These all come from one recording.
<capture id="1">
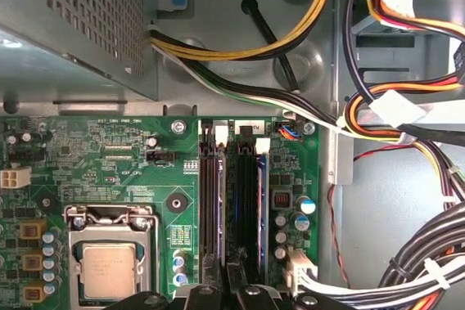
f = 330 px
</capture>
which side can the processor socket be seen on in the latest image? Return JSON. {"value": "left"}
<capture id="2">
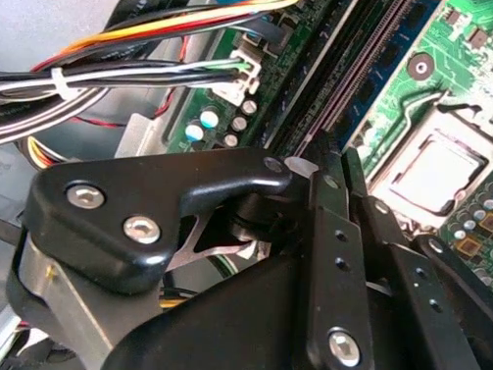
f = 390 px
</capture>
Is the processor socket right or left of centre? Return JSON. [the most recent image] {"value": "right"}
